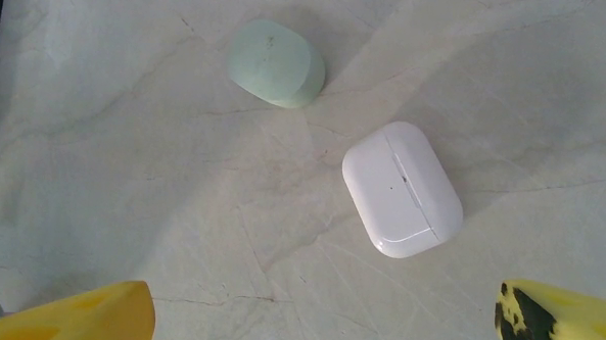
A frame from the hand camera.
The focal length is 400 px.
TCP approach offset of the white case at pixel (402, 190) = 8.4 cm
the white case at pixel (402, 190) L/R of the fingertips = right
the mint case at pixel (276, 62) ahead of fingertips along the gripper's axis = 14.4 cm
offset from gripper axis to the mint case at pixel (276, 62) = left by 2.4 cm, up by 2.0 cm
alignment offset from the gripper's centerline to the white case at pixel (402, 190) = right by 3.6 cm, down by 2.2 cm
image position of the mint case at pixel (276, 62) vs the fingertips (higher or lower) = higher
